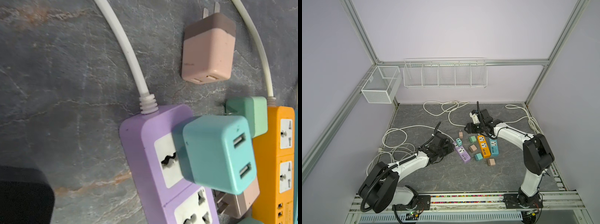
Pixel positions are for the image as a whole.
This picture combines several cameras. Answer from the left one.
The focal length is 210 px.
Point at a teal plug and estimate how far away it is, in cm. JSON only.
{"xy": [216, 154], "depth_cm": 11.9}
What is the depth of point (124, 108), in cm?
15.9
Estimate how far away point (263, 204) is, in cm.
25.6
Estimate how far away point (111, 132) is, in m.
0.15
